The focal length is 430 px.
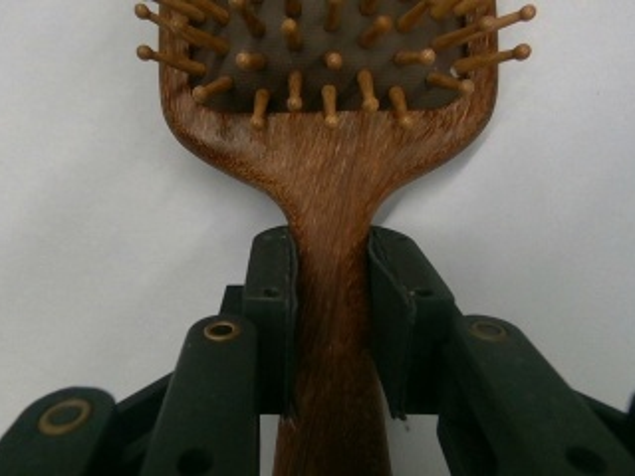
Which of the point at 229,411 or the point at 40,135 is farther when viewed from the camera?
the point at 40,135

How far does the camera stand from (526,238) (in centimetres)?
12.0

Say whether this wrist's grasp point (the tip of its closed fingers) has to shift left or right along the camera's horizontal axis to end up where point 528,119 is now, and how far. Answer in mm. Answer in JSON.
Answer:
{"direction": "right", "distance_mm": 56}

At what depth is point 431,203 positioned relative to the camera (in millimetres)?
120

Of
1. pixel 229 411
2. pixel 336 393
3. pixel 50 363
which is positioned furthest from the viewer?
pixel 50 363

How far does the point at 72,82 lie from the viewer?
0.124 meters

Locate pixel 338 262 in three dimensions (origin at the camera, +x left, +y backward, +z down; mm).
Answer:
(-4, -87, 5)

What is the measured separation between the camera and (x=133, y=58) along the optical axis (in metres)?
0.124

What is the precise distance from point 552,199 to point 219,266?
92 millimetres

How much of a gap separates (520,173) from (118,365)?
0.401 feet

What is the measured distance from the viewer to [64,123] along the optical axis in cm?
12.3

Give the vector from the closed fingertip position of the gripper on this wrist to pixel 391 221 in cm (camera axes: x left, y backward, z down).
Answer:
(-1.9, -0.6, -1.2)

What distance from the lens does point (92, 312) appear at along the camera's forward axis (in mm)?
116

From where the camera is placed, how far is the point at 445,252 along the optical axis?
11.9cm

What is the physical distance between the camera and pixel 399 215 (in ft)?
0.395

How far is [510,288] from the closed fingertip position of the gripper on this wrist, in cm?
5.1

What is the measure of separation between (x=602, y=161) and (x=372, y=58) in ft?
0.256

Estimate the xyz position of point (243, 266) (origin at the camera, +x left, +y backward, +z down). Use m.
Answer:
(0.020, -0.116, 0.008)

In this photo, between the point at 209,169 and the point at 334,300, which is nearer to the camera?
the point at 334,300

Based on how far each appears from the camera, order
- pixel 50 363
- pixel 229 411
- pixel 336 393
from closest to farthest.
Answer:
1. pixel 229 411
2. pixel 336 393
3. pixel 50 363

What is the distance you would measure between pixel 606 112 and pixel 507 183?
3.3cm

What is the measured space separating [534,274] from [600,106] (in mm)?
49

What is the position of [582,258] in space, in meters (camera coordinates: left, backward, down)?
(-0.070, -0.119, 0.006)

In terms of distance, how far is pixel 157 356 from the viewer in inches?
4.52

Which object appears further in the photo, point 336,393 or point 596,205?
point 596,205

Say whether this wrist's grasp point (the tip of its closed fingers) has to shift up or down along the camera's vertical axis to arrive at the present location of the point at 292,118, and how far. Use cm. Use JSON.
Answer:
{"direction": "up", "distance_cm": 3.1}

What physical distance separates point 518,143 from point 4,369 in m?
0.157
